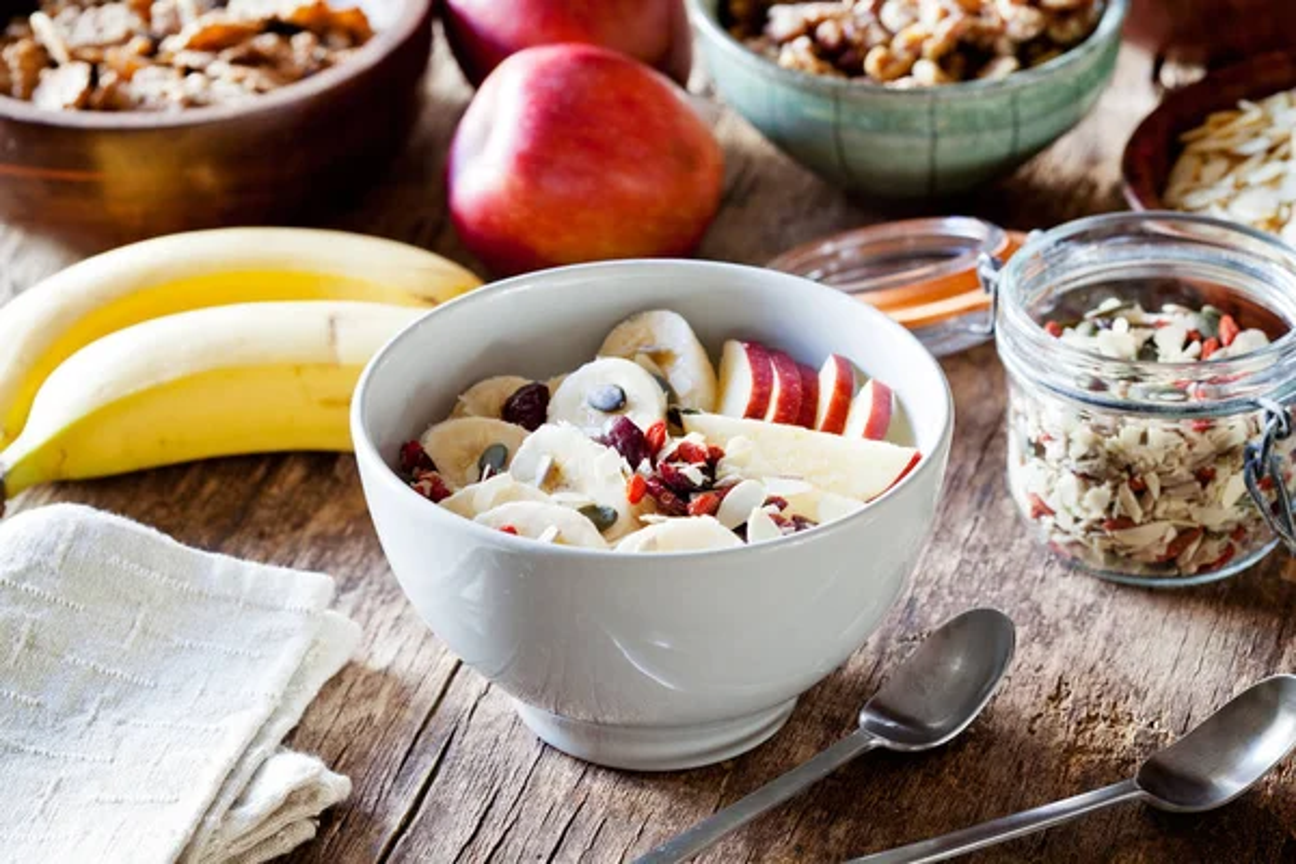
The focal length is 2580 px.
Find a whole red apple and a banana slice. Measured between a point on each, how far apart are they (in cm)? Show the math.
Whole red apple: pixel (579, 163), depth: about 75.9 cm
Banana slice: pixel (545, 523), depth: about 55.6 cm
Gap across the image: about 9.9 cm
Depth gap = 75.9 - 55.6 = 20.3 cm
Total distance = sqrt(gap across the image^2 + depth gap^2) = sqrt(9.9^2 + 20.3^2) = 22.6 cm
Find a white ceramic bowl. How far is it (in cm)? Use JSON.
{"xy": [672, 608], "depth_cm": 53.3}
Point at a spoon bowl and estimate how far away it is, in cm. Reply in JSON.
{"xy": [942, 683], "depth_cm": 60.0}
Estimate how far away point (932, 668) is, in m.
0.60
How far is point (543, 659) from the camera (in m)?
0.55
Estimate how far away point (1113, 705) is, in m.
0.61
